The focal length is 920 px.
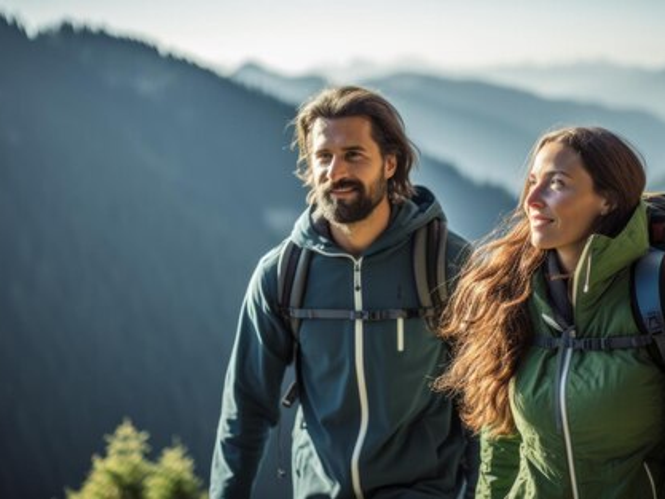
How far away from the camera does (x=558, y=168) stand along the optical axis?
113 inches

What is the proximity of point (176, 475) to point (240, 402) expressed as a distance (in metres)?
17.0

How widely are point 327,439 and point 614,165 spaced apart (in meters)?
1.90

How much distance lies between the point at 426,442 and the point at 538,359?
1269 millimetres

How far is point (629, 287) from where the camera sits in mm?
2671

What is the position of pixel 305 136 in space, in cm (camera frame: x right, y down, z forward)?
(-14, -57, 467)

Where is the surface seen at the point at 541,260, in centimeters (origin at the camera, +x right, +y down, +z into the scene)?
(69, 4, 303)

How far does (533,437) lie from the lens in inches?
115

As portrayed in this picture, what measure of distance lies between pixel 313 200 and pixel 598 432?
2.15 m

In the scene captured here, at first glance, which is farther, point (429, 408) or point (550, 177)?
point (429, 408)

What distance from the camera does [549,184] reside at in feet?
9.49

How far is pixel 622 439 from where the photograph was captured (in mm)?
2637

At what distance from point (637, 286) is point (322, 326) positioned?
1.78 metres

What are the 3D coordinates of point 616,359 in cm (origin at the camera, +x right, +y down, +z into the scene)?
(82, 32, 263)

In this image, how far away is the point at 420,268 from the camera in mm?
4156

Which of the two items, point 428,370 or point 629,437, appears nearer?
point 629,437

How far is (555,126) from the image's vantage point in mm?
3102

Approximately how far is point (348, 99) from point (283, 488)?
7403cm

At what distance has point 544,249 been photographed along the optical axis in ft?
9.82

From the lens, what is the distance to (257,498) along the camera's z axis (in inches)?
2858
